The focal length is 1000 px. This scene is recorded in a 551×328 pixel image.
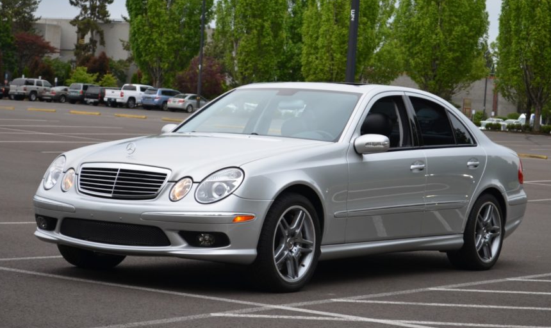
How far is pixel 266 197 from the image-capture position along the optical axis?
6.97 metres

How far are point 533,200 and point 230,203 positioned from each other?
1261cm

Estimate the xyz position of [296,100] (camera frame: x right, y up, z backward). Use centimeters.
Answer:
(18, 54, -842)

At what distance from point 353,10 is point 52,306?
43.3 feet

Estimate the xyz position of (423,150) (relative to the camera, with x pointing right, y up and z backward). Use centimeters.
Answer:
(130, 12, -872)

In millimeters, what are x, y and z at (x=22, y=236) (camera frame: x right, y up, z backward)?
(-2509, -716, -9915)

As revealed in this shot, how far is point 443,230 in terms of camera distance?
892 cm

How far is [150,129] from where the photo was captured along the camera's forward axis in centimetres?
3727

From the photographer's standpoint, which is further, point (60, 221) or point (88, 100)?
point (88, 100)

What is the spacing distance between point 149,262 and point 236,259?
6.38 ft

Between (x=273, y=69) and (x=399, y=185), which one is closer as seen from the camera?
(x=399, y=185)

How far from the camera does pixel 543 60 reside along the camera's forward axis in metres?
63.2

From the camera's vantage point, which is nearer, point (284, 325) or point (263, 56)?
point (284, 325)

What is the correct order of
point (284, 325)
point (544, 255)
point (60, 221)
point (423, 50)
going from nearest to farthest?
point (284, 325), point (60, 221), point (544, 255), point (423, 50)

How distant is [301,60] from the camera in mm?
73735

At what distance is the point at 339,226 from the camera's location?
7722 mm

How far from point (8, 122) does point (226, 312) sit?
29748 millimetres

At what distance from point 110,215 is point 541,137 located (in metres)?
52.3

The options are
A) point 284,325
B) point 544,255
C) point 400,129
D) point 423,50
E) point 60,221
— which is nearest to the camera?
point 284,325

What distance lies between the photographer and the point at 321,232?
7571mm

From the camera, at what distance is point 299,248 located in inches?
289

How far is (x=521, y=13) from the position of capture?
6404cm

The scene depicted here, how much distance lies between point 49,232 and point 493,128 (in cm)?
5953
